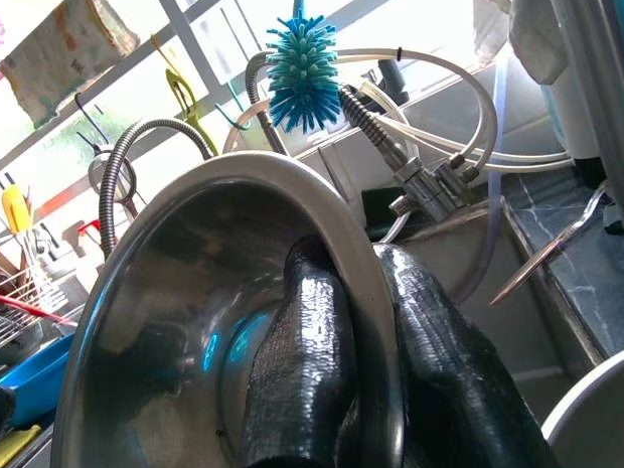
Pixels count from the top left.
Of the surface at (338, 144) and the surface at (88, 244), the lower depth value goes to the surface at (338, 144).
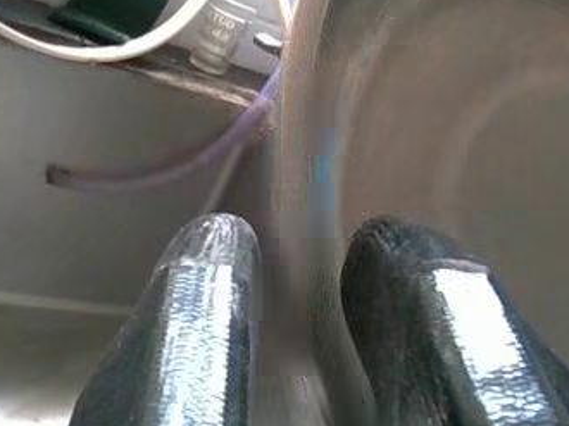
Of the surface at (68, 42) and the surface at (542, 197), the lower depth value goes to the surface at (542, 197).
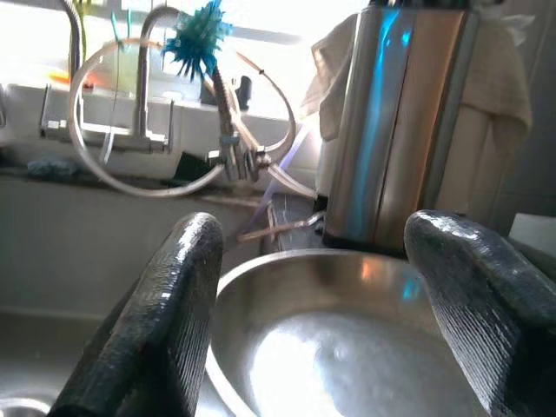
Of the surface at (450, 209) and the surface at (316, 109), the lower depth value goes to the surface at (450, 209).
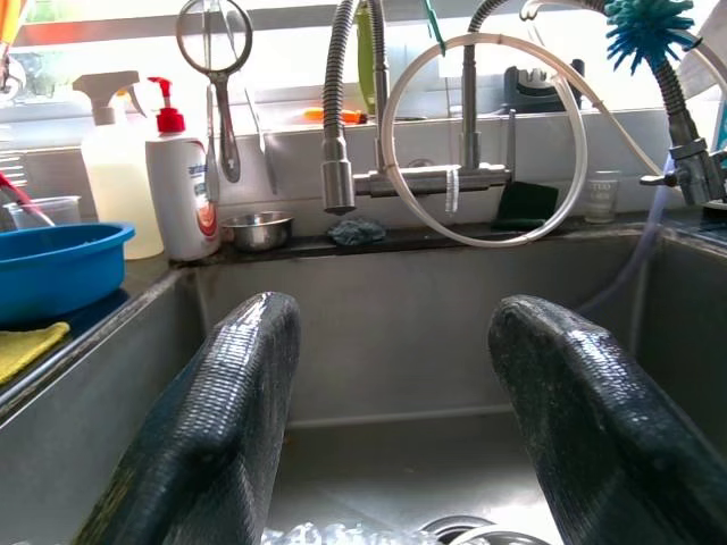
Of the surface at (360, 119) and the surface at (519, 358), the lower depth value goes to the surface at (519, 358).
